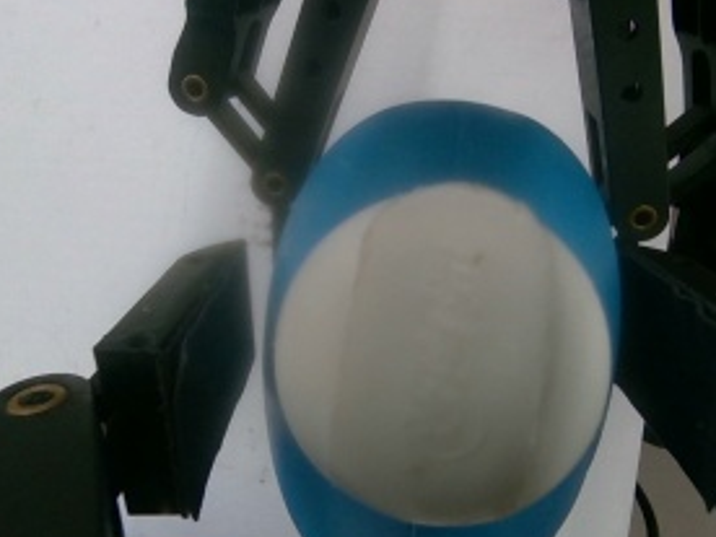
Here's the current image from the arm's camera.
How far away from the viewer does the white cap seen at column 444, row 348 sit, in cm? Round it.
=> 5 cm
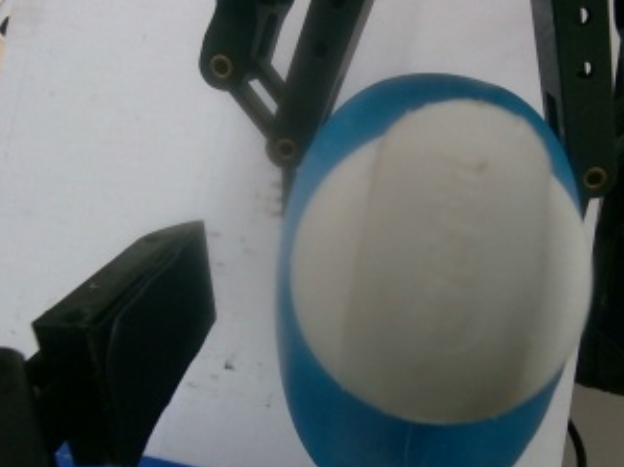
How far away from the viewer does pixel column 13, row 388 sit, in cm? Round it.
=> 7 cm
